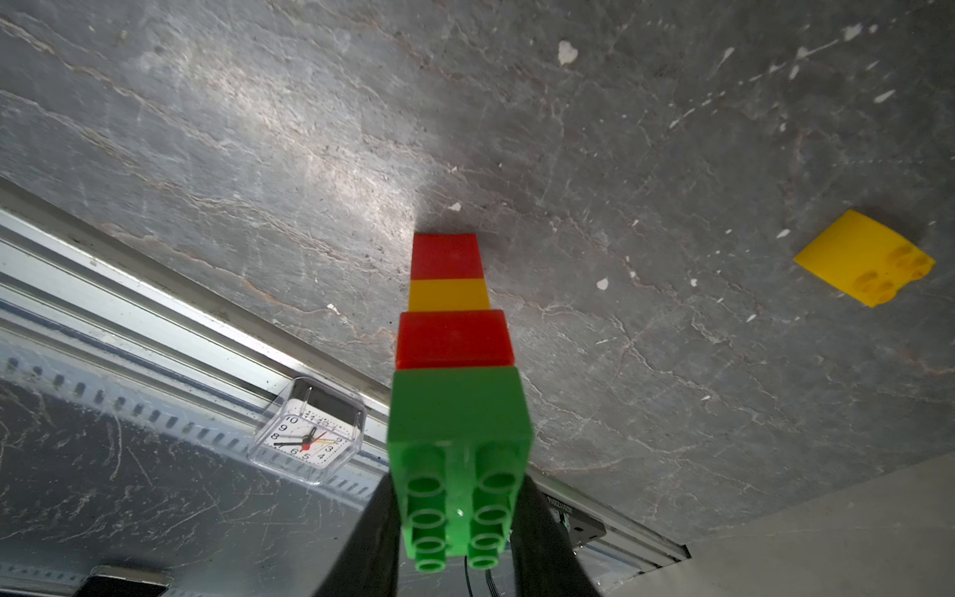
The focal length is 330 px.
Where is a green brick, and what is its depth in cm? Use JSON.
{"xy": [459, 424], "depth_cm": 7.3}
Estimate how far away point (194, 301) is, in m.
0.188
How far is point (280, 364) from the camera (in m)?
0.220
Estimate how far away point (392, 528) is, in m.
0.071
